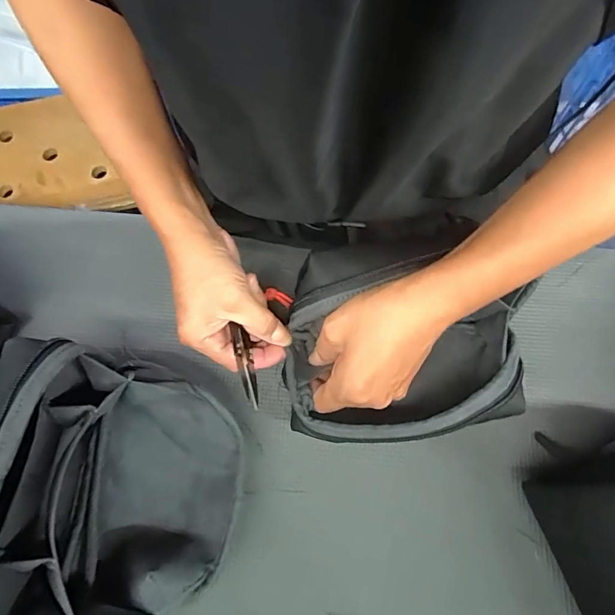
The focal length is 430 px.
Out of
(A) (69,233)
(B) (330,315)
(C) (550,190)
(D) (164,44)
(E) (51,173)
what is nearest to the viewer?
(D) (164,44)

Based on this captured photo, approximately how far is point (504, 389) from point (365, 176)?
0.16m

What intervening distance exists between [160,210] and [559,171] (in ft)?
0.78

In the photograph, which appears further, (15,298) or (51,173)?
(51,173)

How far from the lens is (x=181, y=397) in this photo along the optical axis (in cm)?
28.2

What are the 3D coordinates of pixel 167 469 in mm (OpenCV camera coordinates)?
(-102, 119, 313)

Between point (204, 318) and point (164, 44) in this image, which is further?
point (204, 318)

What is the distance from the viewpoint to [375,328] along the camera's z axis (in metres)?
0.25

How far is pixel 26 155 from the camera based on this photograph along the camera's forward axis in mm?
725

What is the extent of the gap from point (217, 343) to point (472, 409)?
171 millimetres

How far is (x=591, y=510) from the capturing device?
9.29 inches

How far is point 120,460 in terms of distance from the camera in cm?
30.5

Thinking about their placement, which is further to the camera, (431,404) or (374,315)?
(431,404)

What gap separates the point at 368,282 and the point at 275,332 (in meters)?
0.08

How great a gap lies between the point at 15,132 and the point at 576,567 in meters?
0.94

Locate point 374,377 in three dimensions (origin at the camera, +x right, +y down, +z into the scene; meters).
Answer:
(0.040, 0.042, 0.255)

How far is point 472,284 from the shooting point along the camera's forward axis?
236 mm

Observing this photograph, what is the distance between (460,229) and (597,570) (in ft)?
0.79

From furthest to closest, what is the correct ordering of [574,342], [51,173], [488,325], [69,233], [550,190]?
[51,173]
[69,233]
[574,342]
[488,325]
[550,190]

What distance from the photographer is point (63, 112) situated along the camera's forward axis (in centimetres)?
74.2

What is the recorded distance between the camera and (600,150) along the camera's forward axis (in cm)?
21.9

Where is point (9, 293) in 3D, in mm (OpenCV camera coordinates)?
(-259, -12, 373)

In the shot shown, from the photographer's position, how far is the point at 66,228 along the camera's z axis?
0.43m
